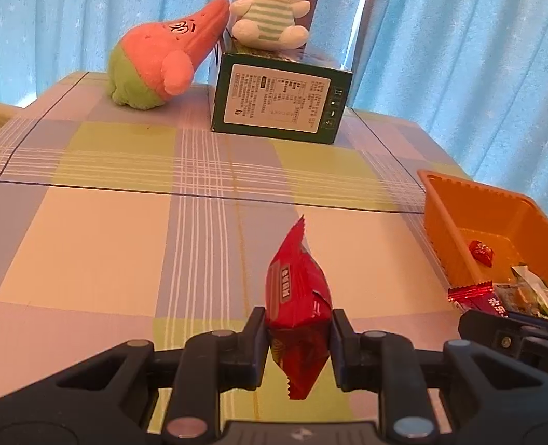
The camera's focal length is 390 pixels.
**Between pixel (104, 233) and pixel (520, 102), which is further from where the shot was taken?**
Pixel (520, 102).

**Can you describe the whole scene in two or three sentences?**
A black gripper holds a shiny red wrapped packet above a table covered with a plaid cloth. An orange bin with more wrapped items sits to the right, while a pink and green plush toy and a dark green box with another soft toy on top are at the back. Light blue curtains hang behind the table.

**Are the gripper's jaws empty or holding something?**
They are holding something between them.

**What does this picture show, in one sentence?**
It shows a robotic or hand-held gripper grasping a red packet over a checked tablecloth, with plush toys, a box and an orange bin nearby.

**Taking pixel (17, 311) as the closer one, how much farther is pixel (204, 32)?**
33.7 cm.

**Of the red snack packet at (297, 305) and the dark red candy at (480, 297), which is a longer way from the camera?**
The dark red candy.

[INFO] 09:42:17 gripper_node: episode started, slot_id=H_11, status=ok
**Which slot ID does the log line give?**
H_11

